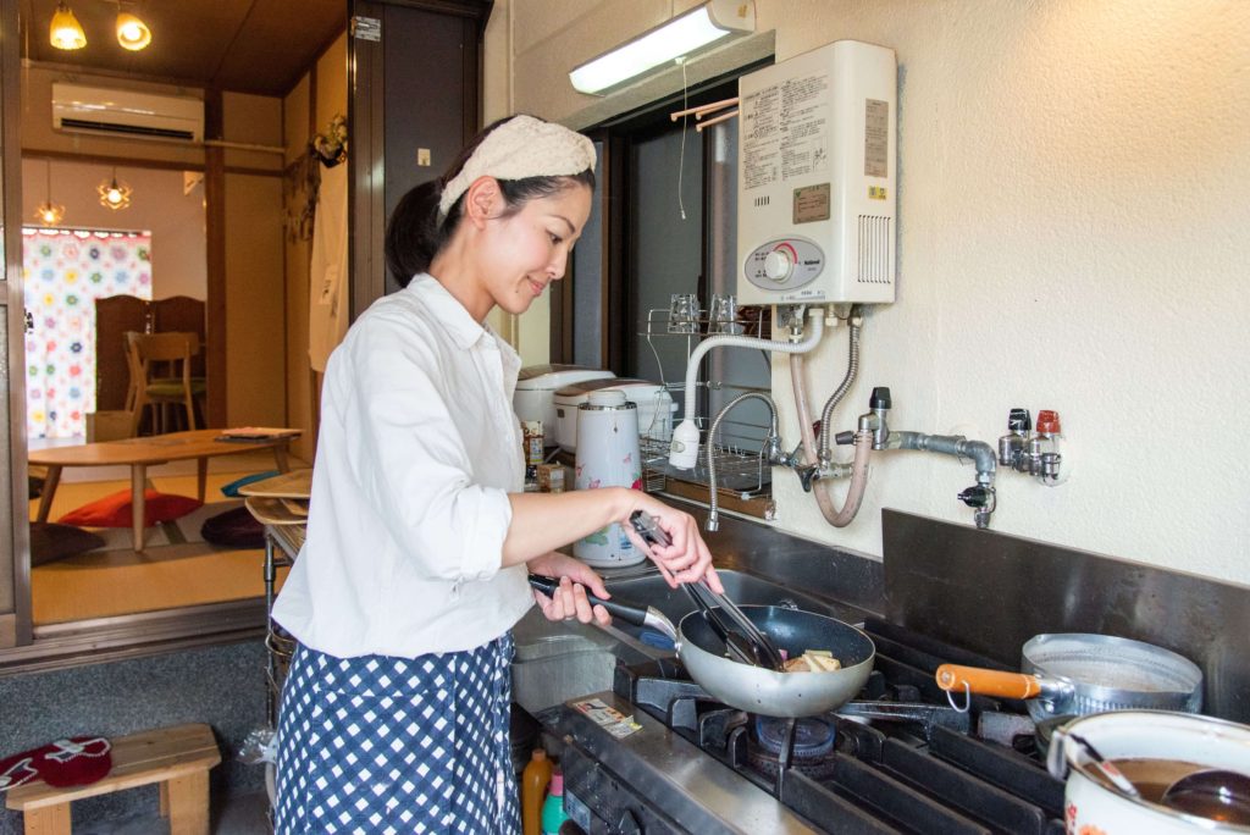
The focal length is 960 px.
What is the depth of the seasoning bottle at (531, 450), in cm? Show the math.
Edges: (532, 421), (537, 487)
Physical size ≈ 17.5 cm
Size in pixels = √((537 − 532)² + (487 − 421)²) = 66 px
Depth = focal length × physical size / size in pixels = 960 × 17.5 / 66 = 254.5 cm
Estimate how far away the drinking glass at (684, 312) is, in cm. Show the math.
Edges: (684, 294), (684, 334)
Physical size ≈ 9.2 cm
Size in pixels = 334 − 294 = 40 px
Depth = focal length × physical size / size in pixels = 960 × 9.2 / 40 = 220.8 cm
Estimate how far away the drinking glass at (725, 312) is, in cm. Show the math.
Edges: (726, 295), (726, 334)
Physical size ≈ 8.5 cm
Size in pixels = 334 − 295 = 39 px
Depth = focal length × physical size / size in pixels = 960 × 8.5 / 39 = 209.2 cm
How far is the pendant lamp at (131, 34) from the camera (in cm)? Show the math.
Edges: (132, 13), (132, 52)
Physical size ≈ 17.9 cm
Size in pixels = 52 − 13 = 39 px
Depth = focal length × physical size / size in pixels = 960 × 17.9 / 39 = 440.6 cm
